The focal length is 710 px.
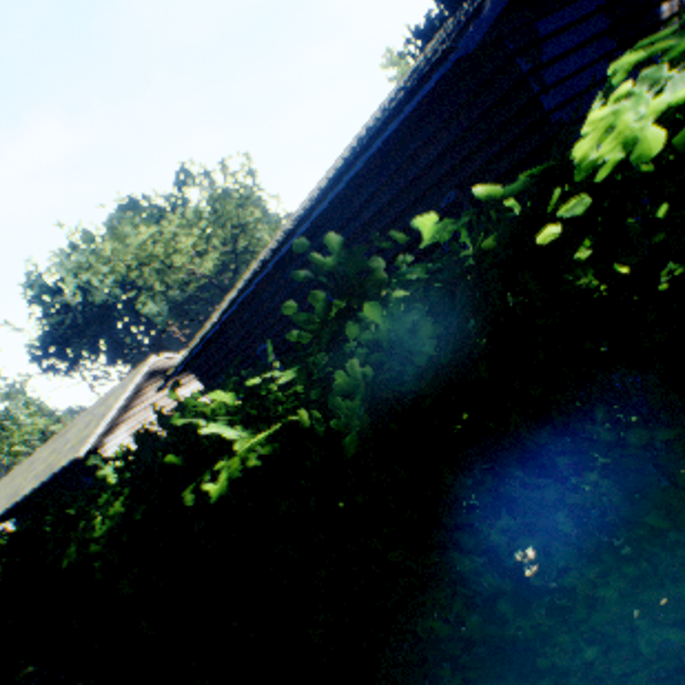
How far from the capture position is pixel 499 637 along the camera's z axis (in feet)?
8.71

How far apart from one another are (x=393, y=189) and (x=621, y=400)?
9.47 metres

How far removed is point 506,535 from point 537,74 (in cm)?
675

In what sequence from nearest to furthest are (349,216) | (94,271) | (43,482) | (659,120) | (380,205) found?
(659,120) → (380,205) → (349,216) → (43,482) → (94,271)

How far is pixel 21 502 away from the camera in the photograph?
38456 mm

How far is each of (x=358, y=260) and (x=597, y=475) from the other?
129 centimetres

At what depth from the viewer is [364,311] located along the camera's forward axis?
8.39 feet

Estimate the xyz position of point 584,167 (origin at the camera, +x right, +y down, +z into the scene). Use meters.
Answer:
(0.49, -0.35, 1.42)

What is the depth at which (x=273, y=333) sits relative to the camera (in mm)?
18214

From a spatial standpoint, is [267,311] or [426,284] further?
[267,311]

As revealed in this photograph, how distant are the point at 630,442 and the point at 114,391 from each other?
4009cm

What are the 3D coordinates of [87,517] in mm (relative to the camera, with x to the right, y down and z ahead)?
(-2036, 1468, 6183)

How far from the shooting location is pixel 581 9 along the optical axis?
333 inches

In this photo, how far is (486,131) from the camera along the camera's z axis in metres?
8.85

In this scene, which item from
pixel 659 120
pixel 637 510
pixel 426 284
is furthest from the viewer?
pixel 426 284

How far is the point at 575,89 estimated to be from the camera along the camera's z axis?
26.8 feet

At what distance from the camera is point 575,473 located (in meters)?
2.18

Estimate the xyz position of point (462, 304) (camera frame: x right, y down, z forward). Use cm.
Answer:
(36, -11, 210)

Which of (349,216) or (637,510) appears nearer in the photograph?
(637,510)

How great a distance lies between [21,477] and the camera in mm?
44163

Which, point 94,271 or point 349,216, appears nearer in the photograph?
point 349,216

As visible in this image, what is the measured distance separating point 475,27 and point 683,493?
6085 millimetres

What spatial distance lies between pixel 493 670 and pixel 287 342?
1498 centimetres
